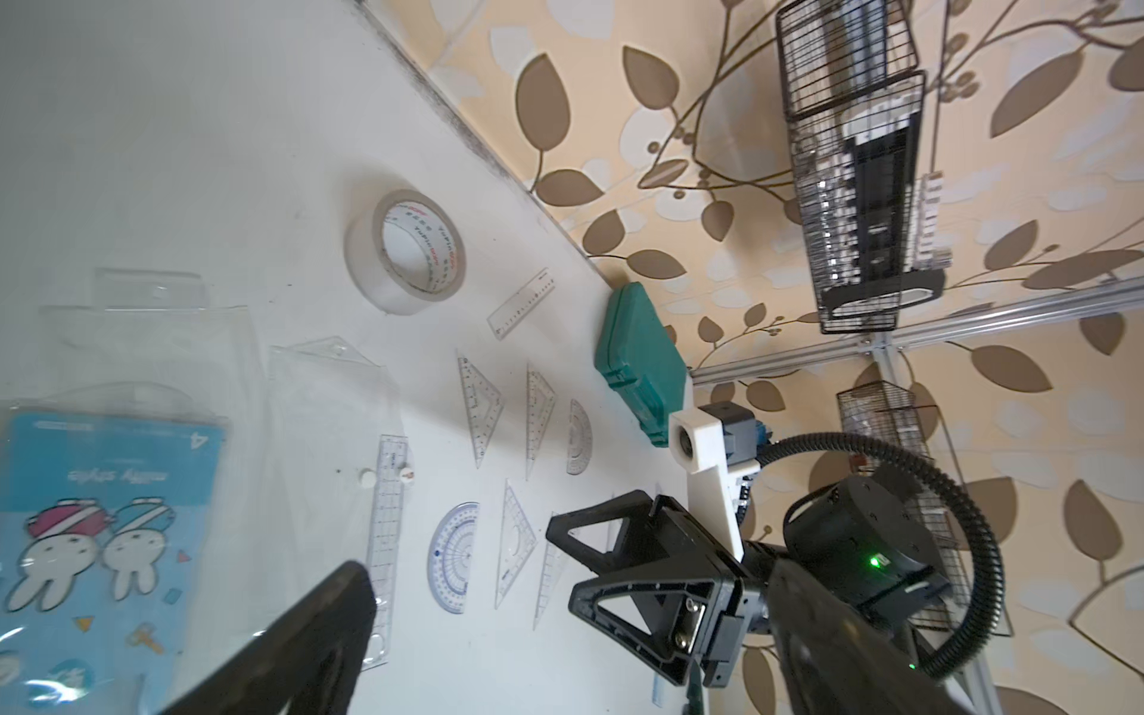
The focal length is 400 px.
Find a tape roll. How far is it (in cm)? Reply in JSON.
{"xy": [403, 242], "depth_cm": 39.4}
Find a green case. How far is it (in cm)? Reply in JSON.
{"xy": [641, 366], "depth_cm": 65.9}
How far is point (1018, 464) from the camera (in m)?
0.689
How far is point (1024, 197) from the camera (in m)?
0.563
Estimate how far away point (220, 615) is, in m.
0.237
